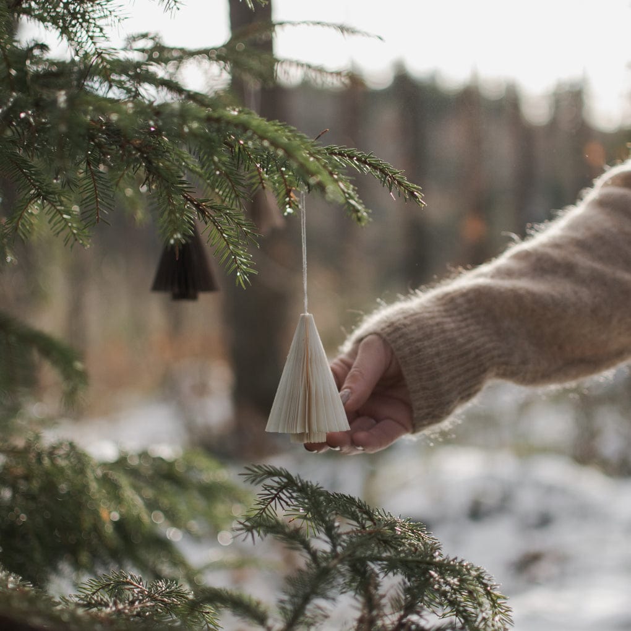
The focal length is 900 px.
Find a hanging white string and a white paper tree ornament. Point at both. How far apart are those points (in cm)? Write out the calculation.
Hanging white string: at (304, 244), depth ≈ 69.3 cm
White paper tree ornament: at (307, 381), depth ≈ 66.3 cm
Gap across the image ≈ 10.3 cm
Depth gap = 69.3 - 66.3 = 3.0 cm
Straight-line distance = √(gap across the image² + depth gap²) = √(10.3² + 3.0²) = 10.7 cm
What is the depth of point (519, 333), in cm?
86.7
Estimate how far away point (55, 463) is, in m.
0.89
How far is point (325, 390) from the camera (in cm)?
66.1
